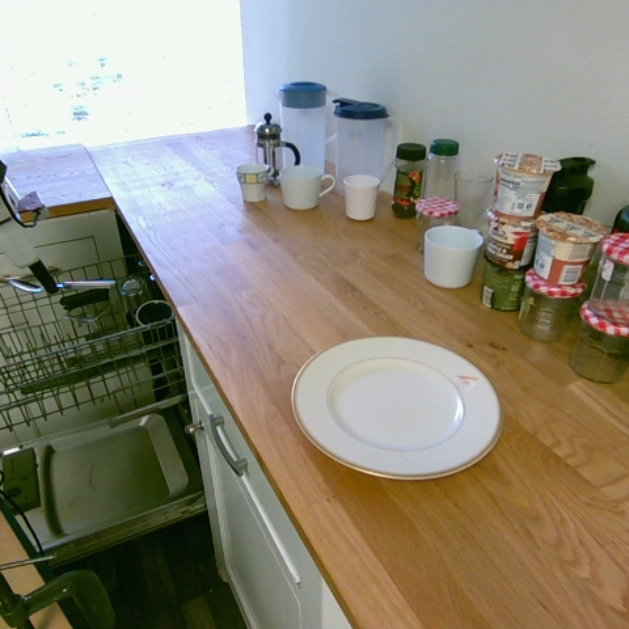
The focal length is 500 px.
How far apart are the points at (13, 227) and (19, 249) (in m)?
0.04
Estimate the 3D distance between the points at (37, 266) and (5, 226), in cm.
13.0
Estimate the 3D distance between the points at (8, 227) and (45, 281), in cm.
16.1
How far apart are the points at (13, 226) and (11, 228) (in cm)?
0.6
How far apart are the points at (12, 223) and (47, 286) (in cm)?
17.5
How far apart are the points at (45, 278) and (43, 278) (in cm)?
0.2
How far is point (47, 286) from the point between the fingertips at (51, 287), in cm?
1.4
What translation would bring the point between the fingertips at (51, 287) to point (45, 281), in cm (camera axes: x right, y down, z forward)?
0.0, -1.1, -2.3
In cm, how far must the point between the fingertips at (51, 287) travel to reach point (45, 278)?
3.0
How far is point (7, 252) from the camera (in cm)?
81.7
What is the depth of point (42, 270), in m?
0.94
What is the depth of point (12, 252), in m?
0.82
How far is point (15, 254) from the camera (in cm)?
82.4
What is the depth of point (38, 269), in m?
0.93
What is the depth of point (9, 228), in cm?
81.0
